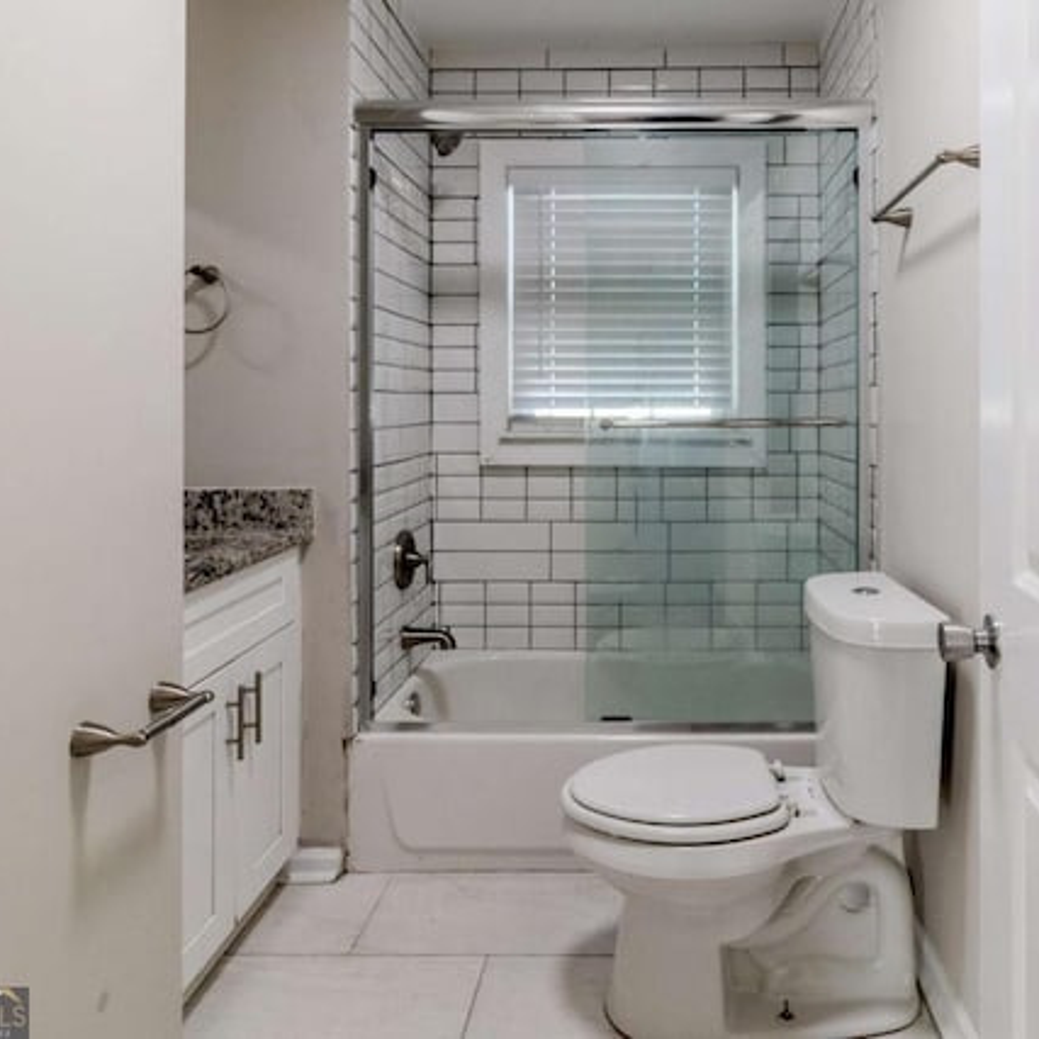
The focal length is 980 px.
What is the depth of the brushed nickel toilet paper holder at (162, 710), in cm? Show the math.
Edges: (71, 757), (205, 689)
Physical span ≈ 14.7 cm
Apparent span = √((205 - 71)² + (757 - 689)²) = 150 px
Depth = focal length · physical span / apparent span = 980 · 14.7 / 150 = 96.0 cm
